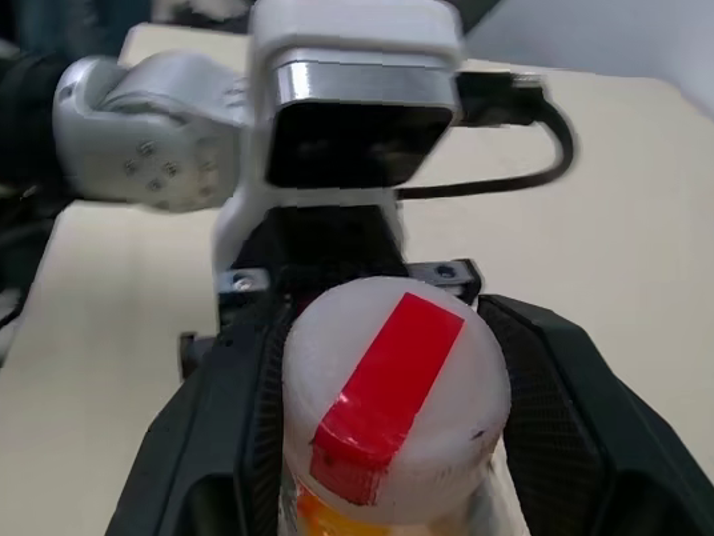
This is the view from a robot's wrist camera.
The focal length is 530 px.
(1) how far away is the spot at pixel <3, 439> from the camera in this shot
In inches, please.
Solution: about 9.6 in
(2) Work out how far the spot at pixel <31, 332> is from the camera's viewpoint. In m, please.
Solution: about 0.285 m
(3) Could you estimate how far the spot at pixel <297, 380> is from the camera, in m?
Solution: about 0.082 m
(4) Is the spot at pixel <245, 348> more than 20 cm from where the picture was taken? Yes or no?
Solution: no
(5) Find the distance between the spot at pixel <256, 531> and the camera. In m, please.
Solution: about 0.064 m
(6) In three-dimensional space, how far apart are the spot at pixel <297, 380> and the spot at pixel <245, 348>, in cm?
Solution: about 1.0 cm
